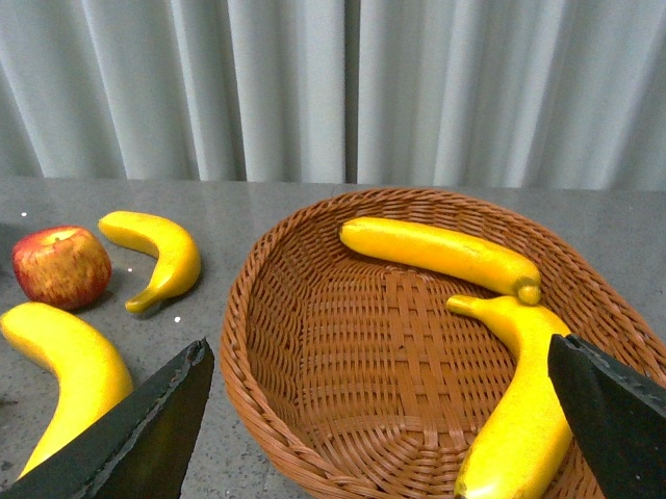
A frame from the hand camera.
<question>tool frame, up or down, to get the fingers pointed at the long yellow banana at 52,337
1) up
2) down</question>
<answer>2</answer>
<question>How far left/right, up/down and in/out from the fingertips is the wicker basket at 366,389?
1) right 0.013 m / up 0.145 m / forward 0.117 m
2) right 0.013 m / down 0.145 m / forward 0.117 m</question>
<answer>2</answer>
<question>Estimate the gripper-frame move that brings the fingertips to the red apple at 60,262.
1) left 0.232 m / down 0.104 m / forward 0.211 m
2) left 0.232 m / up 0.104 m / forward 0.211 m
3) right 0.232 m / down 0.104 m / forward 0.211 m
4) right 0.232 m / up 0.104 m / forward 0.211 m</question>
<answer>1</answer>
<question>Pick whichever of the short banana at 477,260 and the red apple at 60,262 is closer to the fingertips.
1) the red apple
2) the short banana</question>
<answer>2</answer>
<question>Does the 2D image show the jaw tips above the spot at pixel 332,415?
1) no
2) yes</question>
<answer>2</answer>
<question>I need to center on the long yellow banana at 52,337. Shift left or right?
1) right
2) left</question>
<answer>2</answer>
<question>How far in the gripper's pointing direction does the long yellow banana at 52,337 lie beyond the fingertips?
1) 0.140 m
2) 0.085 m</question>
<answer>1</answer>
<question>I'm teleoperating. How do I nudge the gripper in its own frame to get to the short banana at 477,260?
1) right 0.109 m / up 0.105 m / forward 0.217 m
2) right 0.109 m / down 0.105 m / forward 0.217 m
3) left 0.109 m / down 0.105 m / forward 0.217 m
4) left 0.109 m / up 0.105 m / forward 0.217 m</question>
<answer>2</answer>
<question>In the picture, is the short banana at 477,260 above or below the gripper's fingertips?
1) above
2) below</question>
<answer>1</answer>
